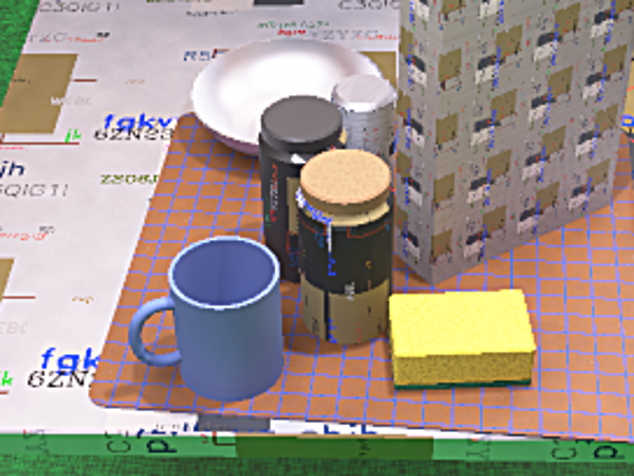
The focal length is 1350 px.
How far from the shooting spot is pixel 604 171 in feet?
3.872

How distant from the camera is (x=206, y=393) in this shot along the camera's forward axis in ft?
3.390

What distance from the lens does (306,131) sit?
3.443 feet

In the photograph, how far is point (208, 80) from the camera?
4.329 ft

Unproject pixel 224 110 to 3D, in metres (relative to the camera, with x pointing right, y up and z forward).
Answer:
(-0.090, 0.123, 1.319)

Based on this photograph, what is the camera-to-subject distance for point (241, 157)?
1.281 metres

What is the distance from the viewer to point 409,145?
1.079m

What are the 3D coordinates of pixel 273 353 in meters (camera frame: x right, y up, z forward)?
(-0.033, -0.088, 1.028)

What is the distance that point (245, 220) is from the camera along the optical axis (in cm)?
120.7

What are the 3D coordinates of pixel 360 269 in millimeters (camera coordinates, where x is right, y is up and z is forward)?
(32, -24, 1025)

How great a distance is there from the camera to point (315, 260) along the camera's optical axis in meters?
1.028

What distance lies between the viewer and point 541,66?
1.060 meters
